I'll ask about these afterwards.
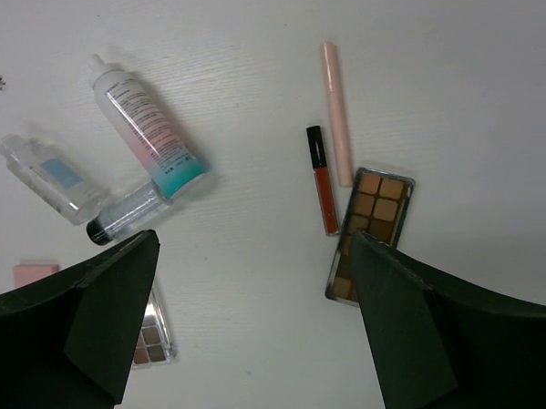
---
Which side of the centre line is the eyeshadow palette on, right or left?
right
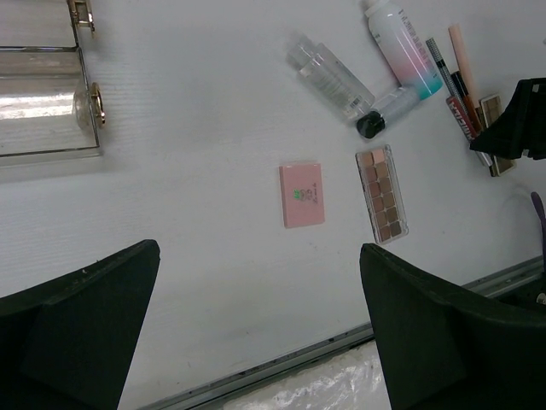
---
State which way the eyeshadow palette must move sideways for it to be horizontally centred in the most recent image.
left
